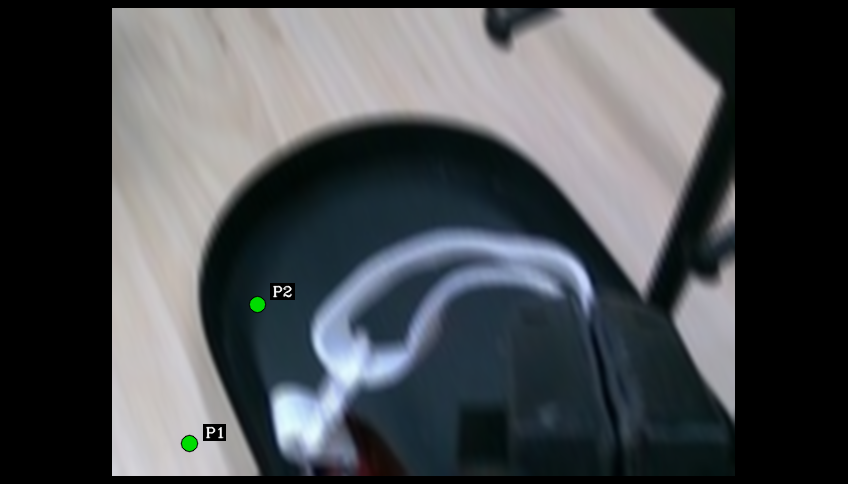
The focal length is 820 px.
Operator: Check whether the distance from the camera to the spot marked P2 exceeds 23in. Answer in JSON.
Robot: {"answer": false}
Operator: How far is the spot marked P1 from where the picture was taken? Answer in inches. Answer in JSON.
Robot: {"answer_in": 12.6}
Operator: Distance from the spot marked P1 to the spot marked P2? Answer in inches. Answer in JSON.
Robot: {"answer_in": 2.5}
